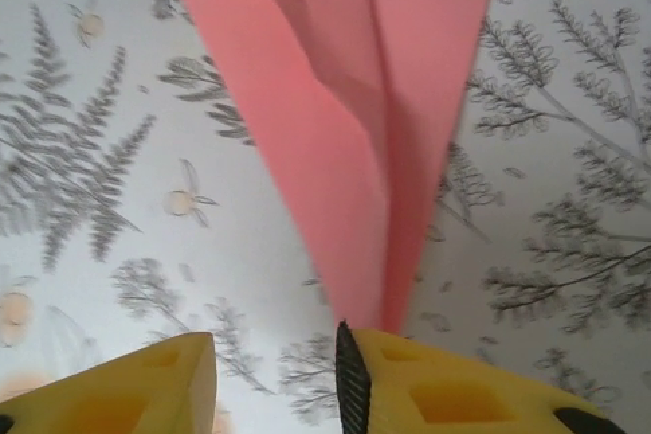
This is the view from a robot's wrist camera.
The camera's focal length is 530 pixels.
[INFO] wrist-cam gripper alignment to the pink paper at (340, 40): 2.0 centimetres to the right; 3.6 centimetres up
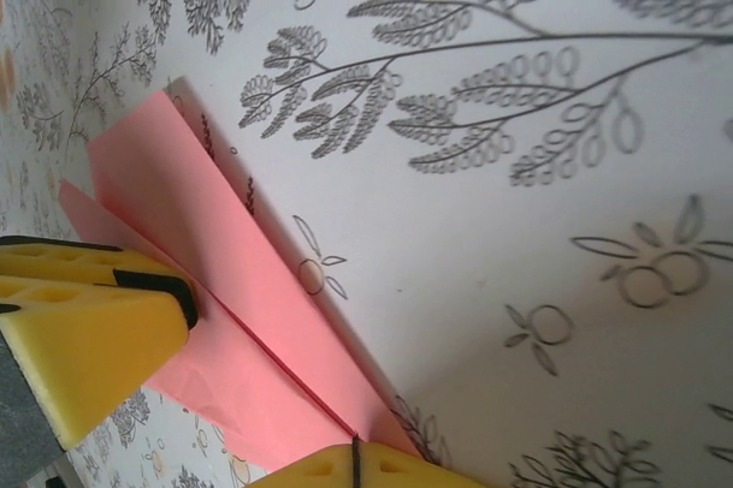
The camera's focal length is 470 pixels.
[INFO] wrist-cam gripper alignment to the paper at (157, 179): 6.2 centimetres to the left; 4.0 centimetres up
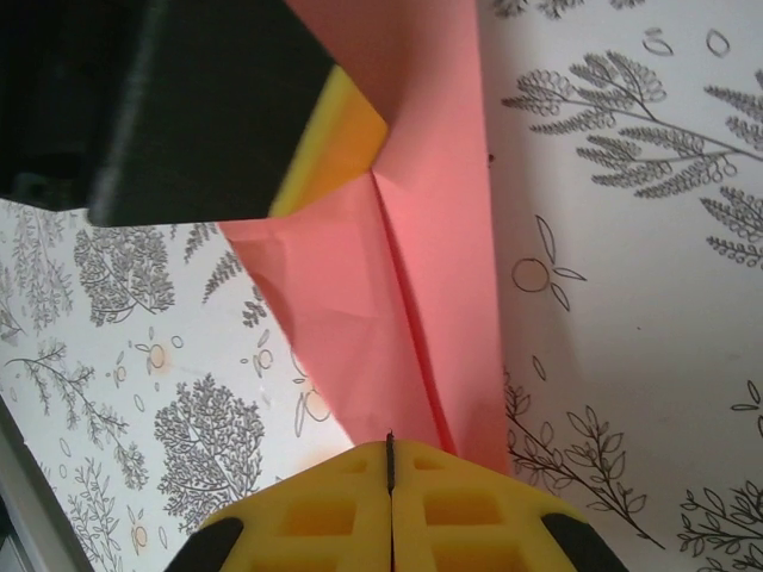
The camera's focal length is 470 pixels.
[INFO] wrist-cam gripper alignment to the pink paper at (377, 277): 0.3 centimetres to the left; 2.0 centimetres up
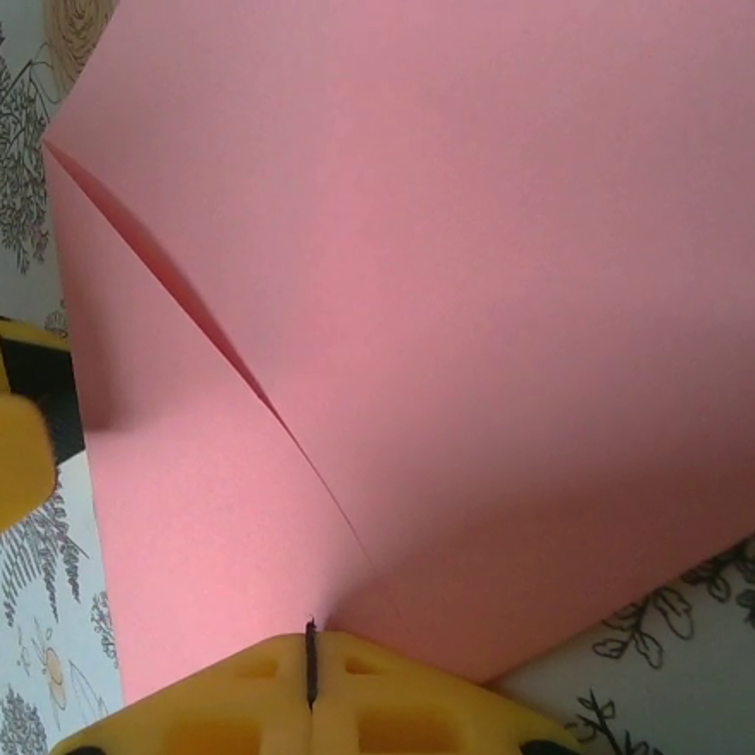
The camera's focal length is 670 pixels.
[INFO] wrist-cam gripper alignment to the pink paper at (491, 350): 1.8 centimetres to the right; 4.8 centimetres up
